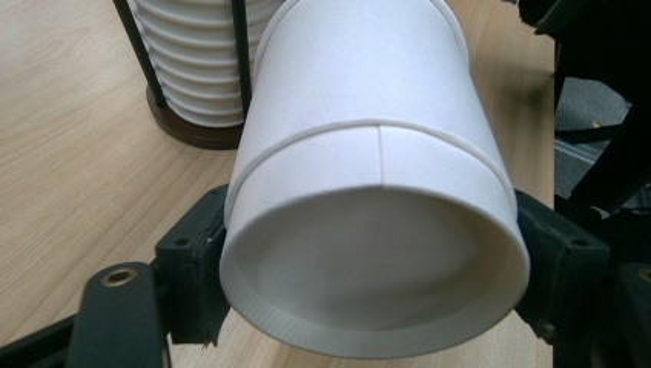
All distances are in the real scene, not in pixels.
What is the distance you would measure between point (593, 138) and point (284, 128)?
4.541ft

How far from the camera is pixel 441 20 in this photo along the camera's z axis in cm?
9.4

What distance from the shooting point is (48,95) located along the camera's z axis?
237mm

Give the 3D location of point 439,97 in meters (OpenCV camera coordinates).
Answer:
(0.024, -0.018, 0.070)

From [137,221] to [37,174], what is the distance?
72mm

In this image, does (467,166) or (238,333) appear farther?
(238,333)

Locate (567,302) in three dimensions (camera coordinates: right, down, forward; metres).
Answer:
(0.050, 0.025, 0.068)

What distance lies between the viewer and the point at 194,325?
0.236 ft

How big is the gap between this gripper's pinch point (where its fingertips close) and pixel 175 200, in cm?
13.9

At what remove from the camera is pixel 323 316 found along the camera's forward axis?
89 mm

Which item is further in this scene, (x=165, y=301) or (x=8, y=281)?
(x=8, y=281)

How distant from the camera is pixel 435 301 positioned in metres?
0.084

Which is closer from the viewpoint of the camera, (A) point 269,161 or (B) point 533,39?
(A) point 269,161

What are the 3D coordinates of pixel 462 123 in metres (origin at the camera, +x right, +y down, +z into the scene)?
(0.028, -0.012, 0.068)

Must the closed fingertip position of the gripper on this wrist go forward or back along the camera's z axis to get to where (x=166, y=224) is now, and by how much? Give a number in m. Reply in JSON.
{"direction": "forward", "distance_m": 0.084}

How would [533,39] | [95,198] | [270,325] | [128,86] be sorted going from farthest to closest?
[533,39]
[128,86]
[95,198]
[270,325]

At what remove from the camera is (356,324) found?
9.0cm

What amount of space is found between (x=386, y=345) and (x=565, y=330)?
1.62 inches

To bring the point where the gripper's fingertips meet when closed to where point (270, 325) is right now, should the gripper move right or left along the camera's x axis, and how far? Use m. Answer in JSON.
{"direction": "left", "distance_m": 0.024}

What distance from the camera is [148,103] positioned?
0.234 m

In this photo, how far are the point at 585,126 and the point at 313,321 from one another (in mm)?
1527

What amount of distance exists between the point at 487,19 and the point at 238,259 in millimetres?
443

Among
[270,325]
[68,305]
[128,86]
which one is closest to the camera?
[270,325]

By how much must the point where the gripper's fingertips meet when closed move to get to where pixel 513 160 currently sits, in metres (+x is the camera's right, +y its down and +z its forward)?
(0.142, -0.027, 0.155)

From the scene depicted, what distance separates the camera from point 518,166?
0.871 feet

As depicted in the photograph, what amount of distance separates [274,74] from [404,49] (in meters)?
0.033

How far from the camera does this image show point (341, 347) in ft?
0.290
